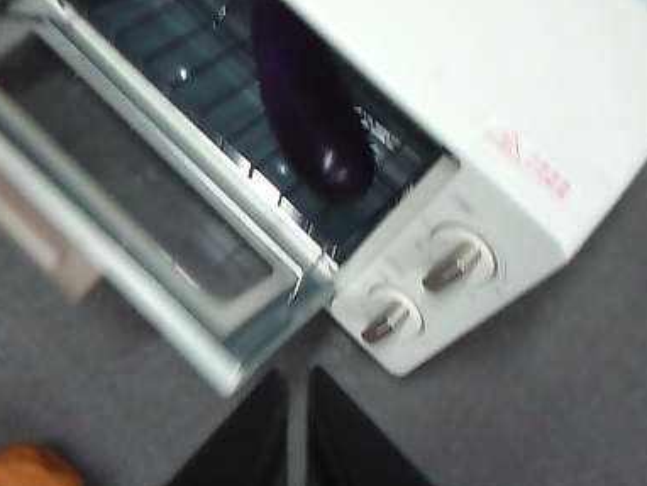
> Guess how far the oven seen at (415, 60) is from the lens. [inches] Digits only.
14.4
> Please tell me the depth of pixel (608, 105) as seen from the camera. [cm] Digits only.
40.6
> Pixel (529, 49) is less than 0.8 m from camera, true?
Yes.
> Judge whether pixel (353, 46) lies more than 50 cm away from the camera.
No.
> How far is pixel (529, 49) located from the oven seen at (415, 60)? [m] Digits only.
0.075
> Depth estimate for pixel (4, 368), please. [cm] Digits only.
42.3
